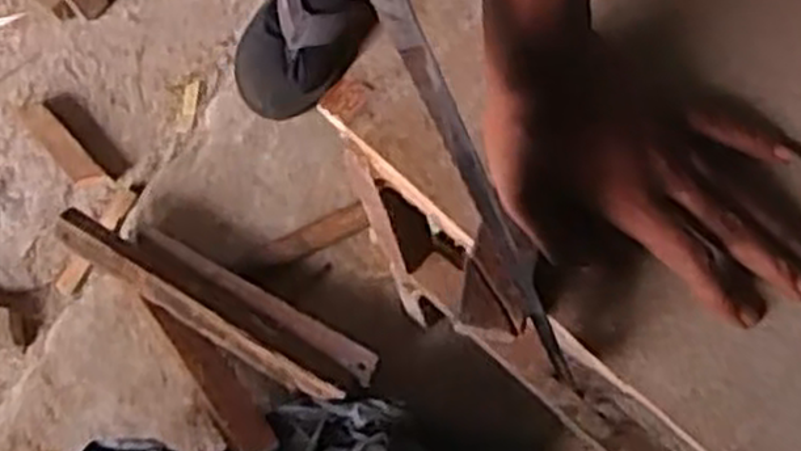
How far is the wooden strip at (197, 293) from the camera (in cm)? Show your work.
Edges: (58, 216), (364, 389)
Physical size: about 30.7 cm
Size in pixels = sqrt((364 - 58)^2 + (389 - 216)^2) = 352 px
Focal length: about 980 px
Depth = focal length * physical size / size in pixels = 980 * 30.7 / 352 = 85.5 cm
